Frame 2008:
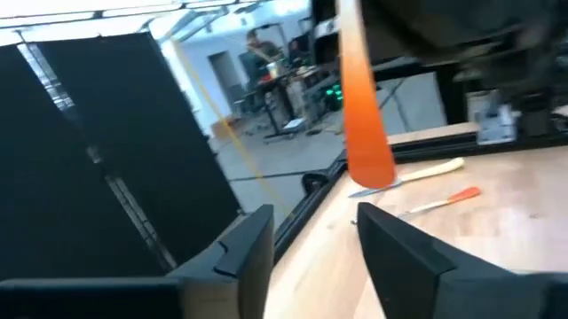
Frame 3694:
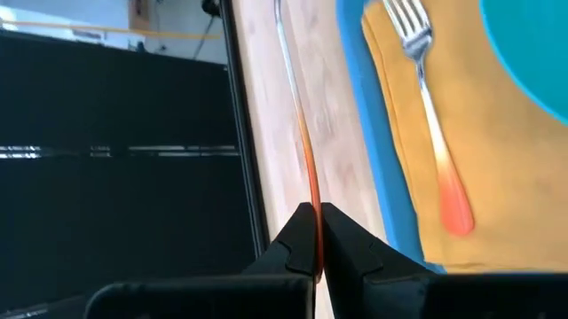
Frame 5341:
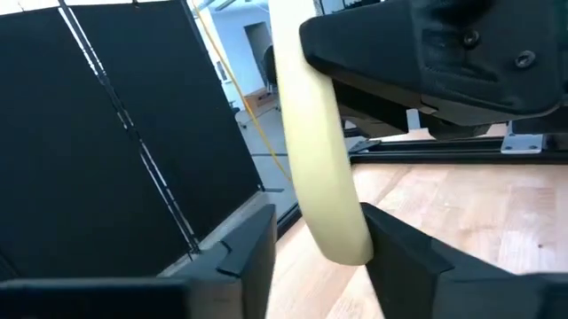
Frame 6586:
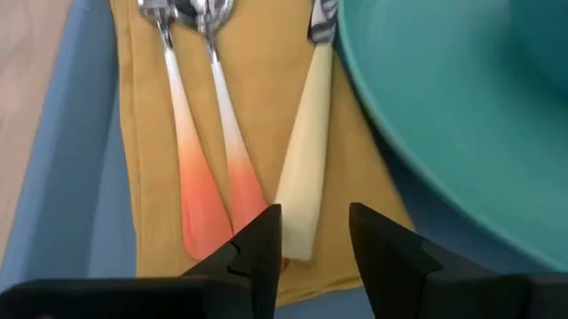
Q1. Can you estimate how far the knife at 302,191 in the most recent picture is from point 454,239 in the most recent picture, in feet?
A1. 0.2 ft

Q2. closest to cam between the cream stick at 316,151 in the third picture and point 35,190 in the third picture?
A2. the cream stick at 316,151 in the third picture

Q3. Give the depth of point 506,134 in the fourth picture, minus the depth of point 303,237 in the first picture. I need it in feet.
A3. -1.2 ft

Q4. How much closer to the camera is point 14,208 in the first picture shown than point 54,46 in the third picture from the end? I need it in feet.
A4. 1.8 ft

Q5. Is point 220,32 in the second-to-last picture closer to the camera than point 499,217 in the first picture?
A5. nope

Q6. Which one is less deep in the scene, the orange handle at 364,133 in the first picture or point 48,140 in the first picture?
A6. the orange handle at 364,133 in the first picture

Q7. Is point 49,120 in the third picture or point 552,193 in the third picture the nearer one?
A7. point 552,193 in the third picture

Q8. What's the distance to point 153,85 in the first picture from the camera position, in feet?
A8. 6.8 ft

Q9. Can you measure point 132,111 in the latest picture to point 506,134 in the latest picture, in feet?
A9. 0.6 ft

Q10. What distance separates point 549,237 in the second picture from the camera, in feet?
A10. 0.5 ft

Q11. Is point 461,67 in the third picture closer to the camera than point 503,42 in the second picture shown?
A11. yep

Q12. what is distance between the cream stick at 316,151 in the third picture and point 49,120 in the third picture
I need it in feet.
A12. 6.2 ft

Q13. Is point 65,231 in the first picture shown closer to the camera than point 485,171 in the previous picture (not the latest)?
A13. nope

